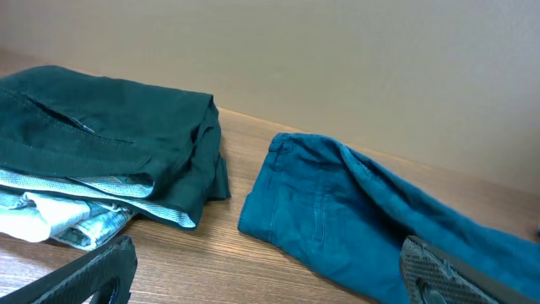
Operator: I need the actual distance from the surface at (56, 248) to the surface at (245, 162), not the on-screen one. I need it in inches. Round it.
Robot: 11 in.
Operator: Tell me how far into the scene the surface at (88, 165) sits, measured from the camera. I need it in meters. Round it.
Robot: 0.25 m.
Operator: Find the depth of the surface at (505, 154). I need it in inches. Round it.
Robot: 26 in.
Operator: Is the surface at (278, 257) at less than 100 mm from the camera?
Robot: No.
